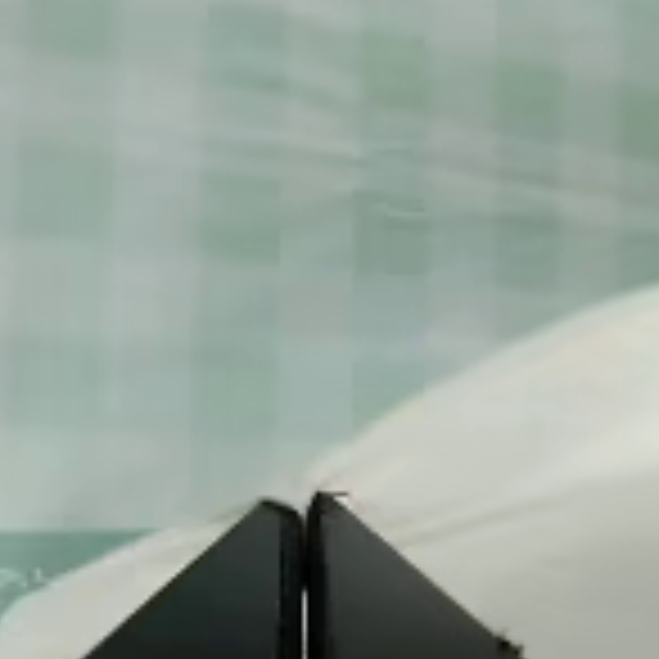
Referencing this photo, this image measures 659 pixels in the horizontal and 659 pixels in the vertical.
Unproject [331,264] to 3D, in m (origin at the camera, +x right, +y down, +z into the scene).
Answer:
(0.001, -0.031, 0.509)

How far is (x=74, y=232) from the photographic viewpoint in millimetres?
459

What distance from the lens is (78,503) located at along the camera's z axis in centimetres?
44.2

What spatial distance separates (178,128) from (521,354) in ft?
0.665

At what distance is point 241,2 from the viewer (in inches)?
20.07

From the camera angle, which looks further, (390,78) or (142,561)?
(390,78)

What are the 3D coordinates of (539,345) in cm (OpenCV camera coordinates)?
(10.7, 0.8, 55.3)

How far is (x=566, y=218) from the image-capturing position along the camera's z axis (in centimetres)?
57.3

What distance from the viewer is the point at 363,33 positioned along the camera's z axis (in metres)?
0.536

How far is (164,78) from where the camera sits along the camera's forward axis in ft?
1.599

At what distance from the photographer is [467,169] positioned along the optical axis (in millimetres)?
551

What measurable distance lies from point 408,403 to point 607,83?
221 mm

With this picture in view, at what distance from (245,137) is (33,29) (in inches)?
4.04

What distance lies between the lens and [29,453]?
436 mm

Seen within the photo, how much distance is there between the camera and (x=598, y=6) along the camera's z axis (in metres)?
0.603

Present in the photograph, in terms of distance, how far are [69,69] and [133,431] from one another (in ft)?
0.518

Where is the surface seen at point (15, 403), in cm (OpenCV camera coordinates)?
(-12.7, 3.0, 43.7)

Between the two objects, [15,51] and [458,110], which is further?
[458,110]

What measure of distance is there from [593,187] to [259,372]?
0.220 metres

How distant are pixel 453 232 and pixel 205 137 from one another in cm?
13.3
